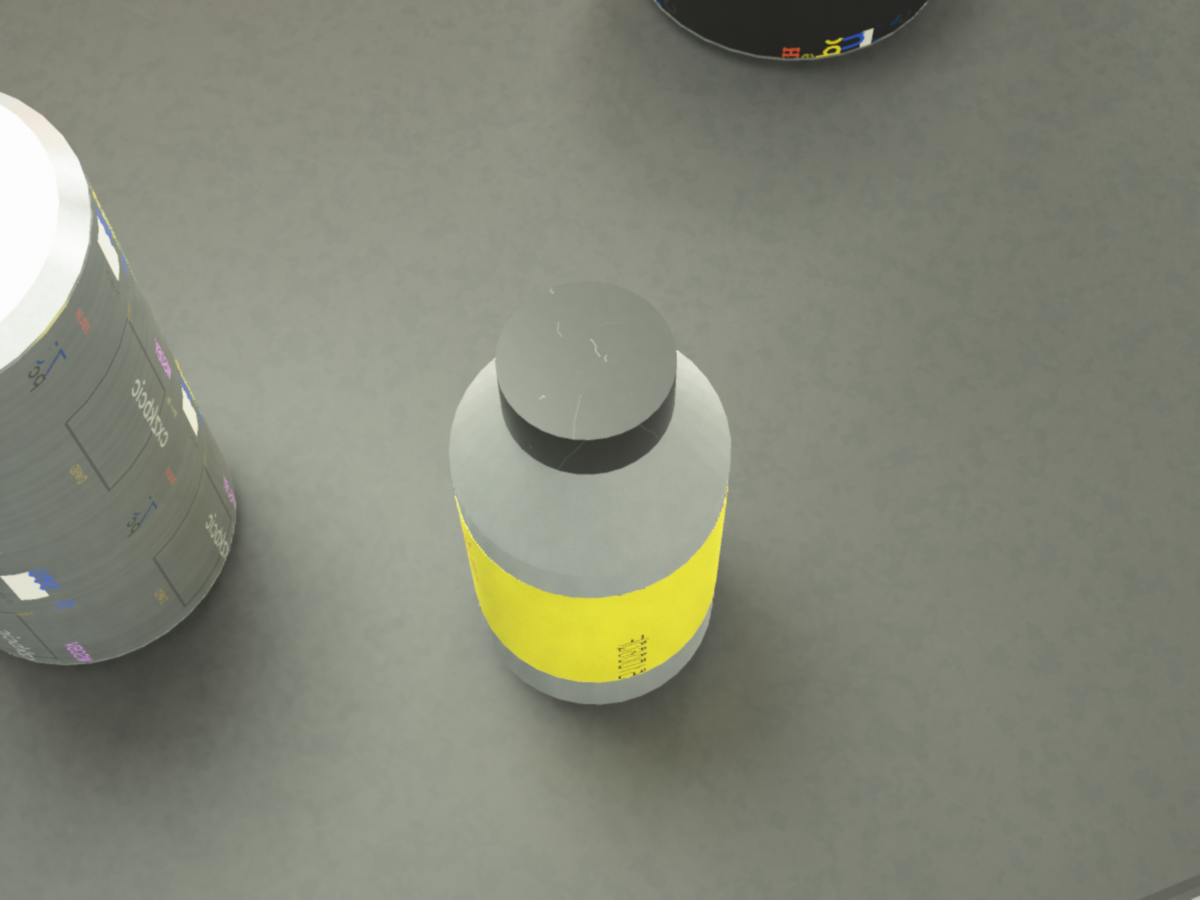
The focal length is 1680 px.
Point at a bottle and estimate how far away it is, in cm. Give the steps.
Position in the image: (591, 494)
Opposite edges: (460, 518), (729, 466)
Size in the image = √((729 − 460)² + (518 − 466)²) = 274 px
Actual size ≈ 4.9 cm
Distance = focal length × actual size ÷ size in the image = 1680 × 4.9 ÷ 274 = 30.0 cm
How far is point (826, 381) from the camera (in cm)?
39.3
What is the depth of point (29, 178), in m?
0.27
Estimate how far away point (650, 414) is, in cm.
27.1
